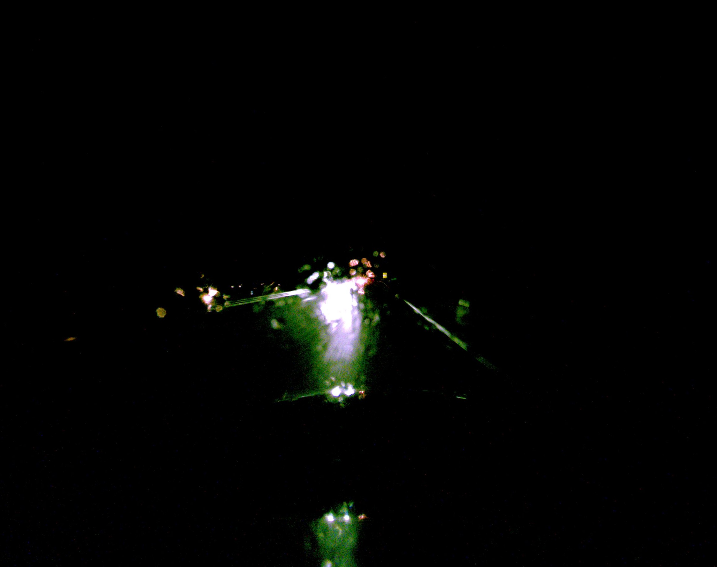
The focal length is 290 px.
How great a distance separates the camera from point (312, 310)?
48.2 feet

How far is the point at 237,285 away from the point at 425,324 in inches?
313

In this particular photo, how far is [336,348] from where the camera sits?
6593mm

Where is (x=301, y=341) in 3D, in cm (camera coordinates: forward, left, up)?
(715, 141, -141)

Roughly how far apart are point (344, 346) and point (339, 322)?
3710 mm

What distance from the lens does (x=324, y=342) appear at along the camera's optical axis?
703 centimetres

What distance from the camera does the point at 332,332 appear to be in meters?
8.45

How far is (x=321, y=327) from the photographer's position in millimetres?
9282

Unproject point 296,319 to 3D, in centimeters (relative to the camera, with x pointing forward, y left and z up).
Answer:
(1110, 238, -138)

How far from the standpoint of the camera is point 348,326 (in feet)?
30.5

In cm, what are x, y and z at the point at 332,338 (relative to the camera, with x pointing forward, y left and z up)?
(740, 68, -140)

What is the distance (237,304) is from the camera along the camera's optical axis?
40.7 feet

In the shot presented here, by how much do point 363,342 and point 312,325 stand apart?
2979 millimetres

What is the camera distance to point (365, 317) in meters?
11.2

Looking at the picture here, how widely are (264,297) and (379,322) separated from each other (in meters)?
8.69

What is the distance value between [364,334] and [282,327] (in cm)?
300

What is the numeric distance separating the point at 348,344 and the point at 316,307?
973cm

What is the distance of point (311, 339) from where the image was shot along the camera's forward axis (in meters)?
7.41

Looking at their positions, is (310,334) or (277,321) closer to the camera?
(310,334)
